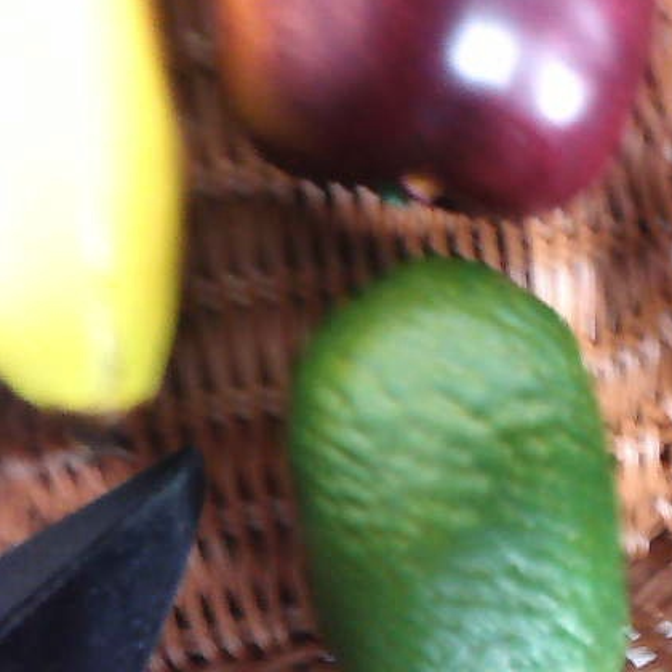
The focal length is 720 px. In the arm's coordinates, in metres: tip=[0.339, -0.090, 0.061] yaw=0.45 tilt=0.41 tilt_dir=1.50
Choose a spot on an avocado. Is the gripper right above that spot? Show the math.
Avocado: pixel (458, 498)
Where the gripper would land: (451, 463)
Offset right in the picture ≈ -0.003 m
Offset up in the picture ≈ 0.000 m
Picture right, in the arm's axes = (cos(yaw), sin(yaw)) = (cos(0.45), sin(0.45)) = (0.900, 0.435)
Picture up, in the arm's axes = (-sin(yaw), cos(yaw)) = (-0.435, 0.900)
Move = offset right · picture right + offset up · picture up = -0.003 · (0.900, 0.435) + 0.000 · (-0.435, 0.900) = (-0.003, -0.001) m
Goal = tip + move = (0.339, -0.090) + (-0.003, -0.001) = (0.336, -0.091) m
Length of the move = √((-0.003)² + (-0.001)²) = 0.003 m
Lined up (within 0.02 m)? 0.003 < 0.02, so yes
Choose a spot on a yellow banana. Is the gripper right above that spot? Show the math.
Yellow banana: pixel (34, 144)
Where the gripper would land: (451, 463)
Offset right in the picture ≈ -0.059 m
Offset up in the picture ≈ 0.050 m
Picture right, in the arm's axes = (cos(yaw), sin(yaw)) = (cos(0.45), sin(0.45)) = (0.900, 0.435)
Picture up, in the arm's axes = (-sin(yaw), cos(yaw)) = (-0.435, 0.900)
Move = offset right · picture right + offset up · picture up = -0.059 · (0.900, 0.435) + 0.050 · (-0.435, 0.900) = (-0.075, 0.019) m
Goal = tip + move = (0.339, -0.090) + (-0.075, 0.019) = (0.264, -0.071) m
Length of the move = √((-0.075)² + 0.019²) = 0.077 m
Lined up (within 0.02 m)? 0.077 ≥ 0.02, so no
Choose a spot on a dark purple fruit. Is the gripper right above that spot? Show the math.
Dark purple fruit: pixel (450, 48)
Where the gripper would land: (451, 463)
Offset right in the picture ≈ -0.005 m
Offset up in the picture ≈ 0.060 m
Picture right, in the arm's axes = (cos(yaw), sin(yaw)) = (cos(0.45), sin(0.45)) = (0.900, 0.435)
Picture up, in the arm's axes = (-sin(yaw), cos(yaw)) = (-0.435, 0.900)
Move = offset right · picture right + offset up · picture up = -0.005 · (0.900, 0.435) + 0.060 · (-0.435, 0.900) = (-0.031, 0.052) m
Goal = tip + move = (0.339, -0.090) + (-0.031, 0.052) = (0.308, -0.038) m
Length of the move = √((-0.031)² + 0.052²) = 0.061 m
Lined up (within 0.02 m)? 0.061 ≥ 0.02, so no
